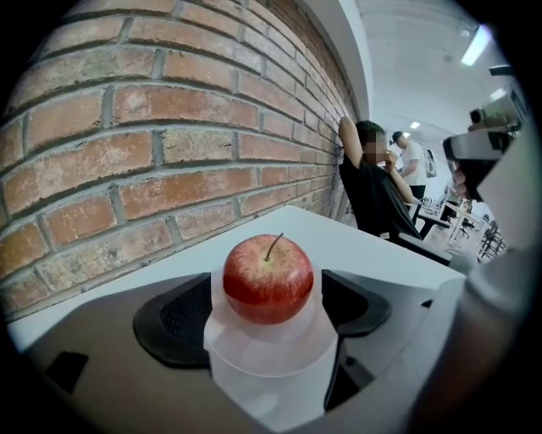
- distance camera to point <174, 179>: 0.144 meters.
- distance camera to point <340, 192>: 1.123 meters.
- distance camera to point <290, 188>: 0.379 meters.
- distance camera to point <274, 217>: 0.315 meters.
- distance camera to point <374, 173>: 0.545 meters.
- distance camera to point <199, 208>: 0.187 meters.
